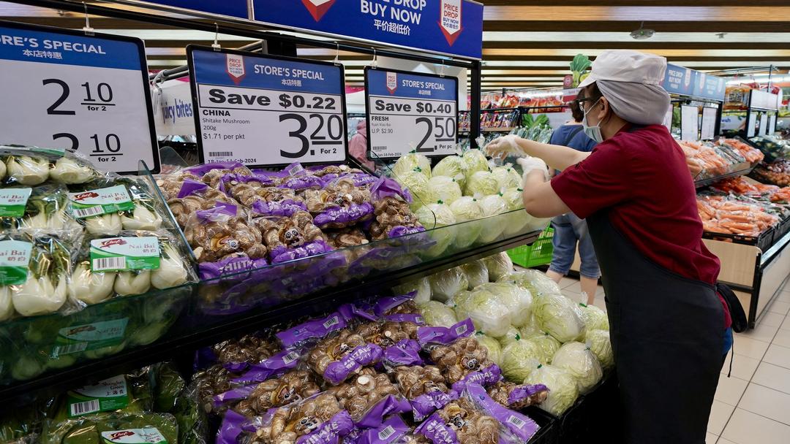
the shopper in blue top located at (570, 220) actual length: 1.4 meters
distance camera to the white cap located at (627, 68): 1.5 meters
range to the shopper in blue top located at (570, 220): 3.6 meters
